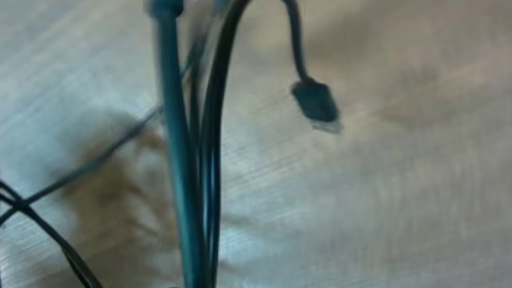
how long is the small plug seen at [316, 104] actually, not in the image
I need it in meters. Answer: 0.029
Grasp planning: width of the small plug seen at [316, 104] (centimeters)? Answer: 1.7
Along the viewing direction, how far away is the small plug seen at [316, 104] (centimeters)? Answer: 23.0
